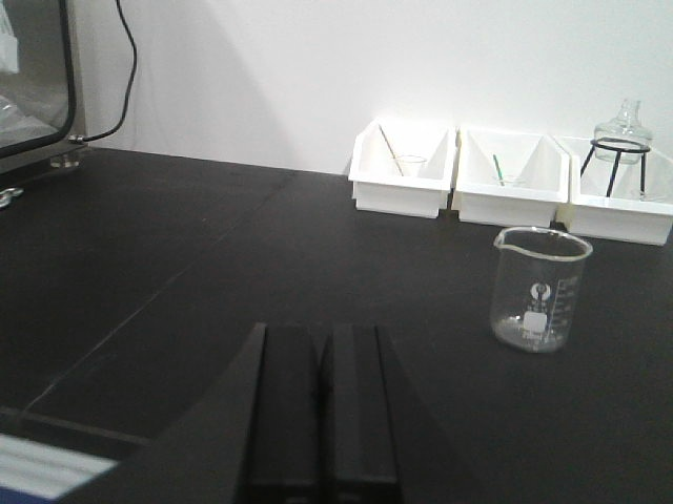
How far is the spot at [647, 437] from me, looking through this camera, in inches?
14.9 inches
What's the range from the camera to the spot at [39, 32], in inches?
34.1 inches
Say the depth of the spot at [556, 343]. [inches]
18.4 inches
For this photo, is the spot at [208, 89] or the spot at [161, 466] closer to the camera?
The spot at [161, 466]
